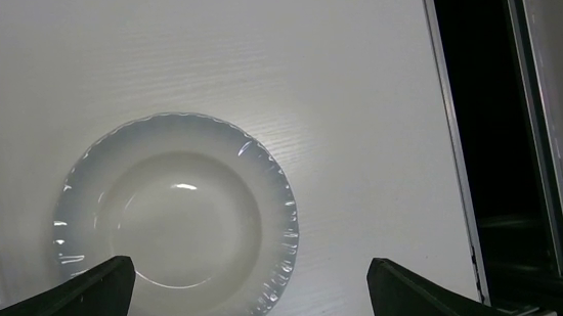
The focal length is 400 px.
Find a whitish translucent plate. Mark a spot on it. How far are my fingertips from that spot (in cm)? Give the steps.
Where the fingertips would meet: at (246, 267), depth ≈ 14.9 cm
Whitish translucent plate: at (177, 192), depth ≈ 33.2 cm
Ahead = object depth - fingertip depth = 33.2 - 14.9 = 18.3 cm
Right of the fingertips ≈ -6.0 cm
Down from the fingertips ≈ -3.4 cm
Straight-line distance = sqrt(ahead^2 + right^2 + down^2) = sqrt(18.3^2 + (-6.0)^2 + (-3.4)^2) = 19.6 cm
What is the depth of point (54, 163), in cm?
30.8
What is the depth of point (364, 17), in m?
0.38
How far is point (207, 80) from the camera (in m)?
0.34
